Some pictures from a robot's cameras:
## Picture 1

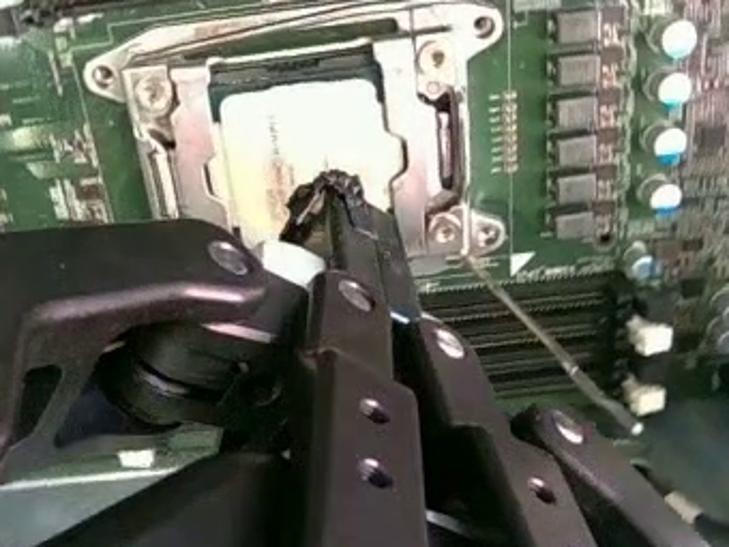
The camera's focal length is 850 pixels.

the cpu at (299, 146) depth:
213 mm
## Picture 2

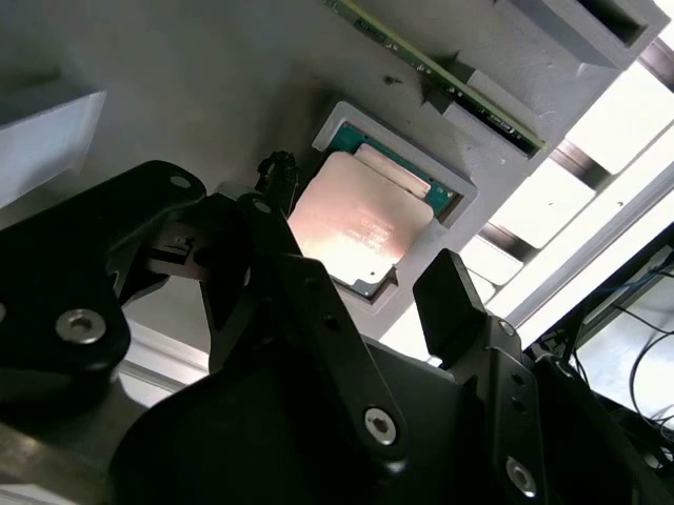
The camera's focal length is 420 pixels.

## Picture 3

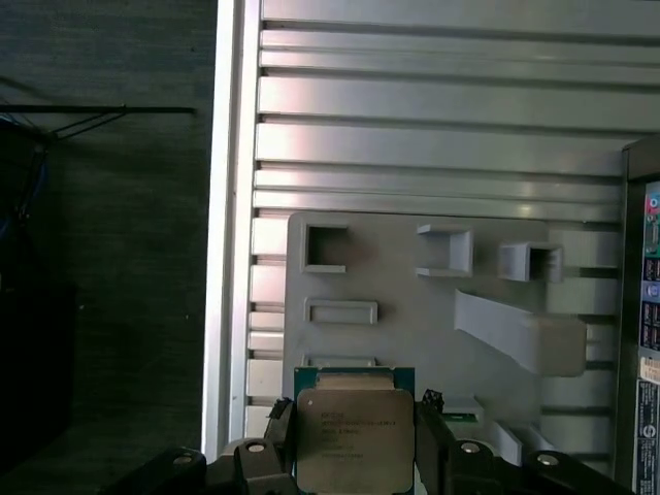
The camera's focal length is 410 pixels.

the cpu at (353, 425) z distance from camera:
149 mm
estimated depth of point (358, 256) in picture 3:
338 mm
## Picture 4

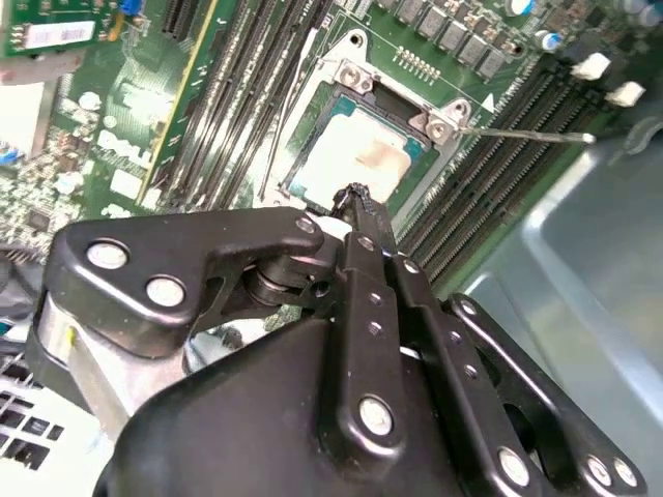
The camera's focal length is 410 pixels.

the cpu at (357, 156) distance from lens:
191 mm
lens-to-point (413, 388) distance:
86 mm
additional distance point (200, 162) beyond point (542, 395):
99 mm
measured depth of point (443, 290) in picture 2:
141 mm
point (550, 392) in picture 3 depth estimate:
346 mm
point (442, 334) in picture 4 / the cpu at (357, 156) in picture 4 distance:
115 mm
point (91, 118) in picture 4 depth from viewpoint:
193 mm
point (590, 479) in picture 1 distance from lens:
114 mm
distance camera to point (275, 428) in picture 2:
65 mm
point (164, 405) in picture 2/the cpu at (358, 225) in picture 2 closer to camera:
point (164, 405) in picture 2
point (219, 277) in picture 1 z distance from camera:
111 mm
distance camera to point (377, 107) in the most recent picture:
184 mm
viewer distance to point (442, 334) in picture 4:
96 mm
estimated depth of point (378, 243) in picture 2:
150 mm
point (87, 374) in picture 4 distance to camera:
71 mm
